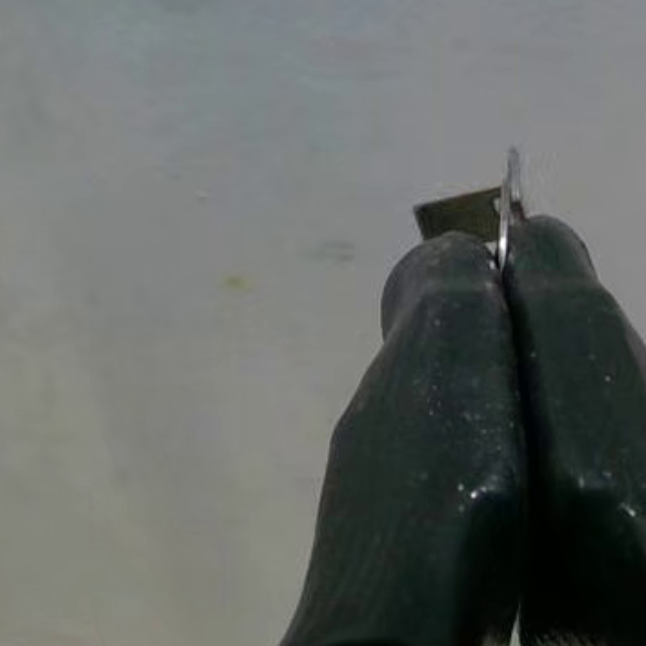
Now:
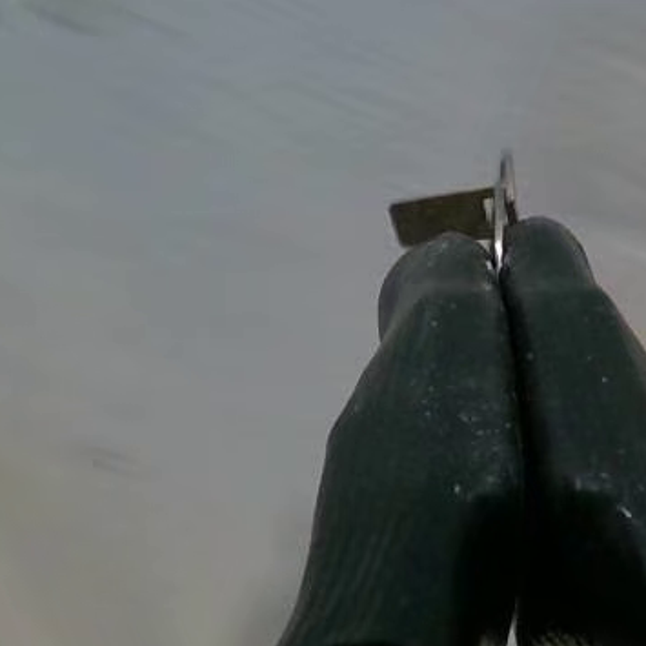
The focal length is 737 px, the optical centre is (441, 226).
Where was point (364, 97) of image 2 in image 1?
out of view
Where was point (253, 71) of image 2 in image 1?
out of view
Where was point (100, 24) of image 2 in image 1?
out of view
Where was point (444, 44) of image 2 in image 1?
out of view
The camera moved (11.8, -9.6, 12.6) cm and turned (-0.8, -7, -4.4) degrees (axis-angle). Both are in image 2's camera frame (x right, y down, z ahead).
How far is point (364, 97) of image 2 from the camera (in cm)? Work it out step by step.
Match in image 1: out of view, so can't triangulate
Depth ~ 18.0 cm
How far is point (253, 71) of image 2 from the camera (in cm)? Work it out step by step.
Match in image 1: out of view, so can't triangulate
Depth ~ 19.2 cm
